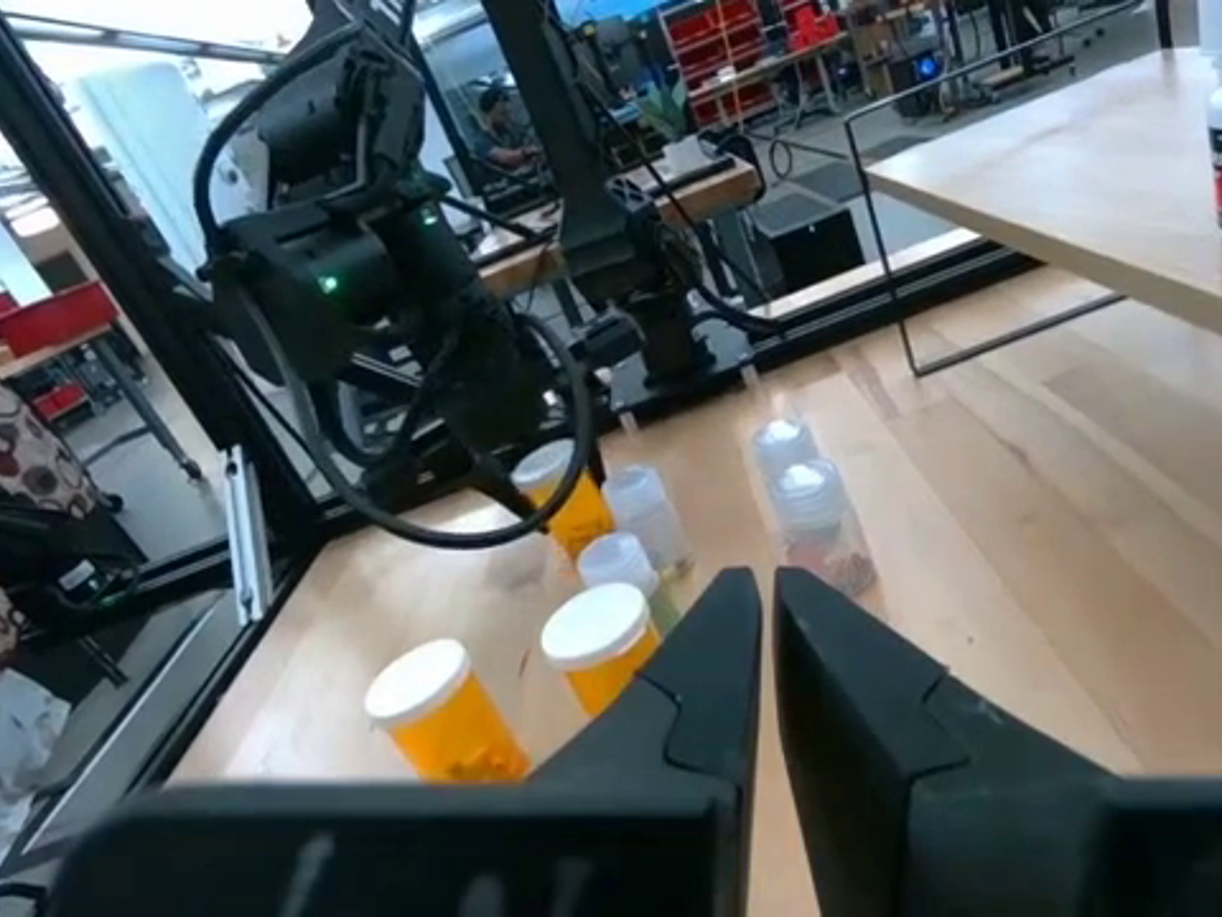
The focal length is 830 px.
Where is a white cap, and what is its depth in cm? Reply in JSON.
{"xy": [416, 683], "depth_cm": 33.8}
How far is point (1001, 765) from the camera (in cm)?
5.7
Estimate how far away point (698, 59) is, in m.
3.924
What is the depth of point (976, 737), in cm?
6.2
